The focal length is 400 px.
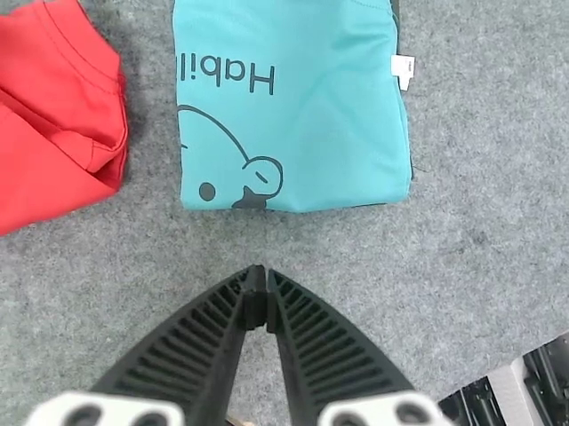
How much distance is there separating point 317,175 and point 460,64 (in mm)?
176

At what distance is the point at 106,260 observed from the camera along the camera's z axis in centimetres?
26.0

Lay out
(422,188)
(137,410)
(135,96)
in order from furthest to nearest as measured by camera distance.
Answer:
1. (422,188)
2. (135,96)
3. (137,410)

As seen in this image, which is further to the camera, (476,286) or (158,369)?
(476,286)

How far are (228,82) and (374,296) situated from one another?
0.184 m

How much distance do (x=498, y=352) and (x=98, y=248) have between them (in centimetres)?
30.8

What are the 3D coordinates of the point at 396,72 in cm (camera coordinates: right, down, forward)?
(6.6, -9.1, 25.9)

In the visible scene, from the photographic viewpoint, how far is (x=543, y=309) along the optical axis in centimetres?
33.2

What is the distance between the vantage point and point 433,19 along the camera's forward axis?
1.074 feet

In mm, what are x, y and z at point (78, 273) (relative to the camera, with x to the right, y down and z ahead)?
(-137, 38, 256)

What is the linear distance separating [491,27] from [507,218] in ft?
0.532

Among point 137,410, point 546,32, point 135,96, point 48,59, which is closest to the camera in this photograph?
point 137,410

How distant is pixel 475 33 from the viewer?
13.18 inches

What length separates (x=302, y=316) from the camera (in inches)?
4.48

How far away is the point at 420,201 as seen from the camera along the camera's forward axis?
31.4 cm

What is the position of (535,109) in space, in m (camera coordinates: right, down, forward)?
(0.207, -0.089, 0.343)

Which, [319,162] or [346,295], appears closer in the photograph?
[319,162]

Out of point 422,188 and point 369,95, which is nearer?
point 369,95

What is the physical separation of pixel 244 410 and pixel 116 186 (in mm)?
171

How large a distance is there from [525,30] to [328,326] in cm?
35.9

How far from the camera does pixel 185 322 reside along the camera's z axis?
105 mm

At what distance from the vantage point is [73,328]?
0.831 feet

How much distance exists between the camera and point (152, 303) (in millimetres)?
264
